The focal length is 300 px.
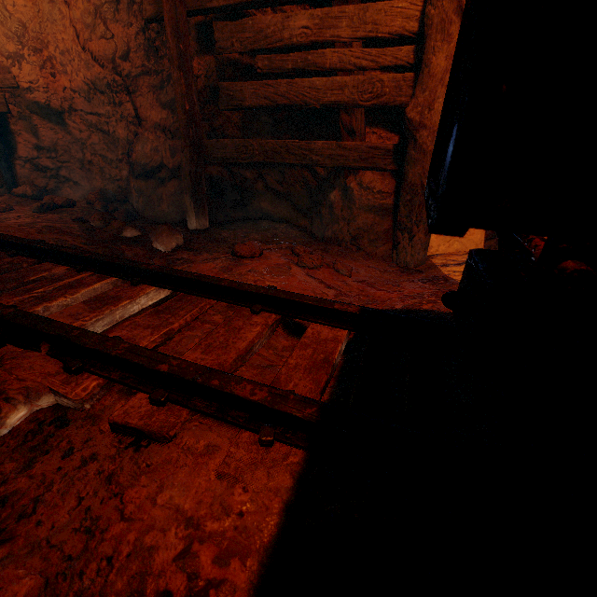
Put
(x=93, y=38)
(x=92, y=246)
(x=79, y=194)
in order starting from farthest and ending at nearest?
(x=79, y=194) > (x=93, y=38) > (x=92, y=246)

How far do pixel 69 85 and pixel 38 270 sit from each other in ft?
13.6

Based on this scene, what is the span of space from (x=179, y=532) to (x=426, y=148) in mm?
2900

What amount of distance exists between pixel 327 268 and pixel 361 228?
756 mm

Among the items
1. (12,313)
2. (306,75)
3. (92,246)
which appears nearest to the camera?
(12,313)

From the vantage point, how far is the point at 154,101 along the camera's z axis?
395 cm

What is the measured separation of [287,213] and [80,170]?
3793mm

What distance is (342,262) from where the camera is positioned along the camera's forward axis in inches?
105

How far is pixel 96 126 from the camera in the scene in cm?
459

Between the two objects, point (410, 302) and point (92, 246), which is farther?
point (92, 246)

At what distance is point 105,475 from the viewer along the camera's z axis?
2.80 feet

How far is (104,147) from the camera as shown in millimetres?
4750

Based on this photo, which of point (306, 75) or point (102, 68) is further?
point (102, 68)

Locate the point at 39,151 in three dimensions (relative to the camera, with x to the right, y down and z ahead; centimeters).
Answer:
(-422, -239, 486)

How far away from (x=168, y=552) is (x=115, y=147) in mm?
5596

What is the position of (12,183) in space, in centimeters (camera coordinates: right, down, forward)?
(-460, -185, 480)

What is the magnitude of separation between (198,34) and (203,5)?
1.74ft

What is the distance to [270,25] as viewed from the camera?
2795mm

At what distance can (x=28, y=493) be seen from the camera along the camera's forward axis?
2.78 ft

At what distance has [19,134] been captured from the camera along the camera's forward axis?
4.71 metres

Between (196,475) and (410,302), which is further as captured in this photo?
(410,302)

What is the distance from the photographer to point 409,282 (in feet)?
8.59

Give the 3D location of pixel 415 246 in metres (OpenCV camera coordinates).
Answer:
(1.12, -0.49, 2.85)
